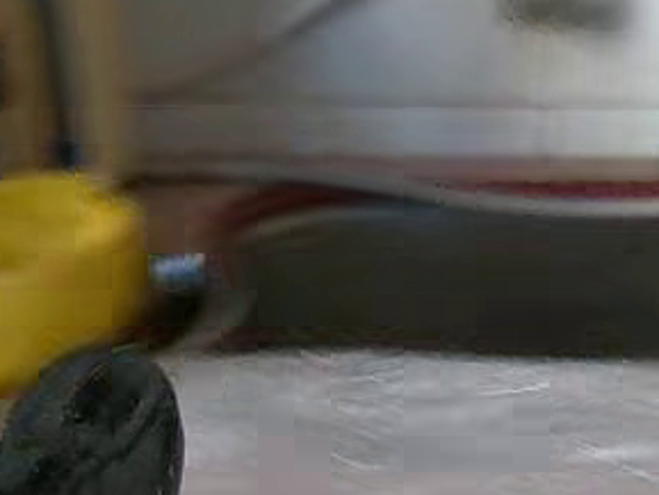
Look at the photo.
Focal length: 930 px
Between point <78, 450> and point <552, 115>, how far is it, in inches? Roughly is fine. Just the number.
25
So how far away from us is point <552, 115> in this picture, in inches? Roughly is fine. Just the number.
26
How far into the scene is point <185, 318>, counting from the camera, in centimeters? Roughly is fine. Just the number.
35
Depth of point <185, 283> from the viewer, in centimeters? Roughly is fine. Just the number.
37
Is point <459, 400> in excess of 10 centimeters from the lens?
yes
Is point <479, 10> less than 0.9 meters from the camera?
yes
